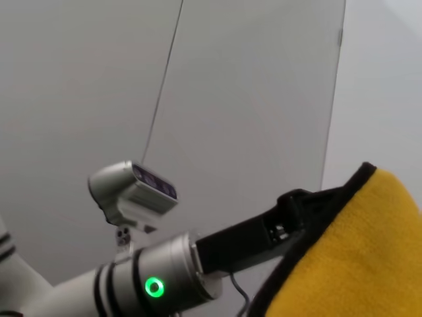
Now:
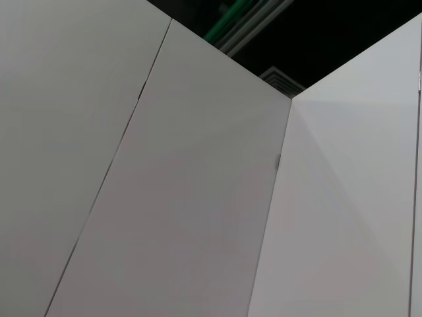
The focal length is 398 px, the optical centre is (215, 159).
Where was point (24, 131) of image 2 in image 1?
[84, 15]
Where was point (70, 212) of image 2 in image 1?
[143, 97]
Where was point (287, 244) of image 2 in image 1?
[361, 116]
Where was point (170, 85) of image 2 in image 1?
out of view
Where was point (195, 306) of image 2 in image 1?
[272, 183]
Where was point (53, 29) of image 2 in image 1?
out of view
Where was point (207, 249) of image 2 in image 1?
[277, 129]
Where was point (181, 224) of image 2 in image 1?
[250, 106]
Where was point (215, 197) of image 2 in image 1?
[280, 76]
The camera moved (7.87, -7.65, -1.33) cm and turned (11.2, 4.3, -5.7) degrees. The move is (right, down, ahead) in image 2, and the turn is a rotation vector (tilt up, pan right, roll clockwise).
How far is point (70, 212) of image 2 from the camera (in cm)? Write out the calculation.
Same point in image 1: (143, 97)
Lens distortion: small
Corrected for the turn = (143, 97) rotated by (-11.2, -4.3, 5.7) degrees = (115, 167)
Disparity in x = 115 - 70 = 45 px
Pixels from centre = 115 - 215 = -100 px
Depth = (focal length · move right - pixels from centre · move ahead) / disparity = (398 · 7.87 - (-100) · (-1.33)) / 45 = (3132.26 - 133) / 45 = 2999.26 / 45 = 66.7 cm
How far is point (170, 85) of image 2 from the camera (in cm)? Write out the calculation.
Same point in image 1: out of view, so can't triangulate
Estimated depth ≈ 84.4 cm
